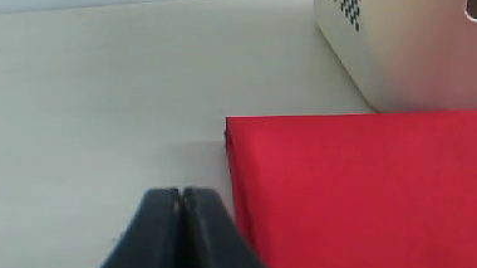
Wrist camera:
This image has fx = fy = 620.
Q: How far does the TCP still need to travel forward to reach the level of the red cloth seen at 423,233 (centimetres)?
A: 19.8 cm
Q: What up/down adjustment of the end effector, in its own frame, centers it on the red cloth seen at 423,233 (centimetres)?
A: down by 14.0 cm
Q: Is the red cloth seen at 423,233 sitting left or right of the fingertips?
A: right
